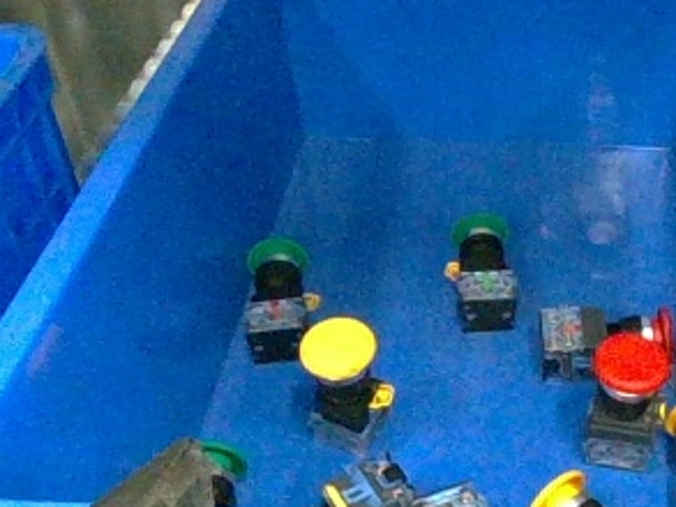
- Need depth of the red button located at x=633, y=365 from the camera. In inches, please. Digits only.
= 18.6
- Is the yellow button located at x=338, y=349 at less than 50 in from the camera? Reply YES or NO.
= YES
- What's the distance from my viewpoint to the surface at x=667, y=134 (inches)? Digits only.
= 28.1
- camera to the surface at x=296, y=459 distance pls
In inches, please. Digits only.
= 20.5
